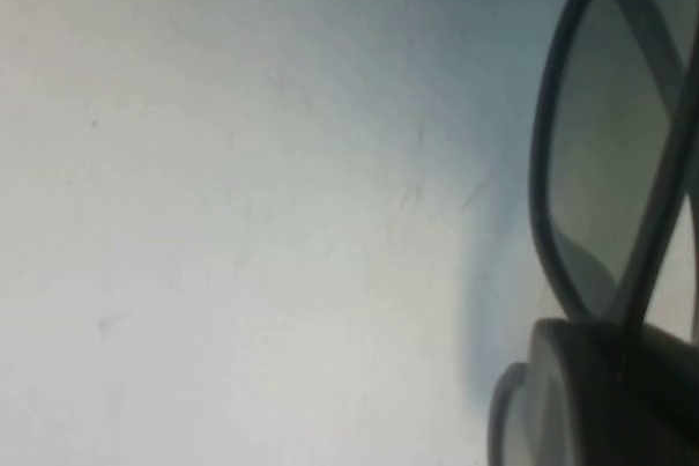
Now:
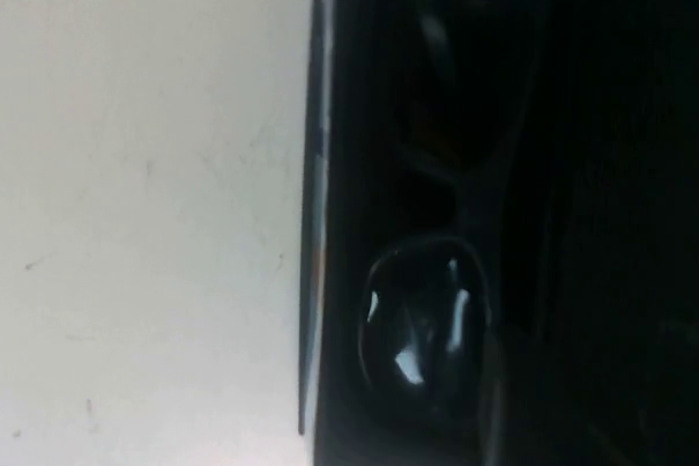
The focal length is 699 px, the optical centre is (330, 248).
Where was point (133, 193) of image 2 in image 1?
out of view
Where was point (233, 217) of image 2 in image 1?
out of view
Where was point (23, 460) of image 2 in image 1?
out of view
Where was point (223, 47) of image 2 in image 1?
out of view
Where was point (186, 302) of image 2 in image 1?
out of view
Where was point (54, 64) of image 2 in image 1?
out of view
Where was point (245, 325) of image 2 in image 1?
out of view
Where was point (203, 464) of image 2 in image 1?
out of view
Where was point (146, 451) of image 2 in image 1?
out of view
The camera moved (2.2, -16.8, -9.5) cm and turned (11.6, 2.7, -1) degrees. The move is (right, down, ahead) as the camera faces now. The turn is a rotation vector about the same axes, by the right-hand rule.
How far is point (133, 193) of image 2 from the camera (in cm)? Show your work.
Match in image 1: out of view, so can't triangulate
Depth: about 20.9 cm
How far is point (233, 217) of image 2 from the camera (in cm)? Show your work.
Match in image 1: out of view, so can't triangulate
Depth: about 21.3 cm
